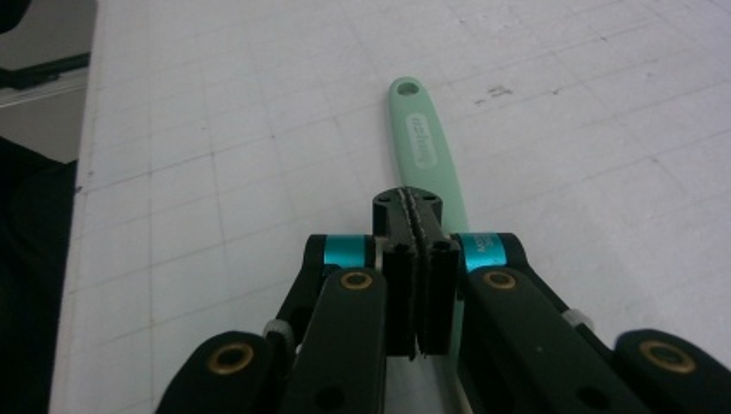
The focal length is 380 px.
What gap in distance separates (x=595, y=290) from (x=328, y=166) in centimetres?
8.7

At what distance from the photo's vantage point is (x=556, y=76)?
0.467 ft

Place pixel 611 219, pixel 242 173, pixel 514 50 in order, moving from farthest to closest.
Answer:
pixel 514 50 → pixel 242 173 → pixel 611 219

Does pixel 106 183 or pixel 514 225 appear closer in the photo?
pixel 514 225

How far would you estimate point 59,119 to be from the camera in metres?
1.028

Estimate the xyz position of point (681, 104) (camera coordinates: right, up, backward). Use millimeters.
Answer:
(111, 36, -130)

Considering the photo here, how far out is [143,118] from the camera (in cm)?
15.0

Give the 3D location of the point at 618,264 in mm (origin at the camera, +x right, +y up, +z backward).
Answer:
(69, -16, -101)

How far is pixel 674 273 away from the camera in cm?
9.9

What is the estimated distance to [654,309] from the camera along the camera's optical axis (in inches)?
3.72

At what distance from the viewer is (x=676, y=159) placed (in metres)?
0.118

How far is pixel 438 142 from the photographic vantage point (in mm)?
125

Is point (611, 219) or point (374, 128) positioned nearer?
point (611, 219)

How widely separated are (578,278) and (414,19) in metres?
0.130

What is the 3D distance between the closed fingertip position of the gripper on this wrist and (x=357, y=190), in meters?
0.019

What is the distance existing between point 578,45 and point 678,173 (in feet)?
0.218

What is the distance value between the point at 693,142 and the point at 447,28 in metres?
0.101

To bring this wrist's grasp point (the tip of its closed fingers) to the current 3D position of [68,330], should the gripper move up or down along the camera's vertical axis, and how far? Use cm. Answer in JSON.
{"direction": "down", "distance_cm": 2.8}

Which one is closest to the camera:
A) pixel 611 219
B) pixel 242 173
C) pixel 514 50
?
pixel 611 219

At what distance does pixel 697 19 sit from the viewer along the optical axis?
0.153 m

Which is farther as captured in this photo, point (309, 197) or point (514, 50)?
point (514, 50)

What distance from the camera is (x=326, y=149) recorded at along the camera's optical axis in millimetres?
132

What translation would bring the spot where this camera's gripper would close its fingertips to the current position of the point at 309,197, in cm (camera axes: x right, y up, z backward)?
(-2.7, 0.9, -1.0)

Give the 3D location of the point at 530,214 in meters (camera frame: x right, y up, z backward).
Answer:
(0.049, -0.002, -0.112)

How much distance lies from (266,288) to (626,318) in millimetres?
95

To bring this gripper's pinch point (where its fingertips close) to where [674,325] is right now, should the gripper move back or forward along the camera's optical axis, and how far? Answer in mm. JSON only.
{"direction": "back", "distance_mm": 20}

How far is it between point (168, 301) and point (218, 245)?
0.067 feet
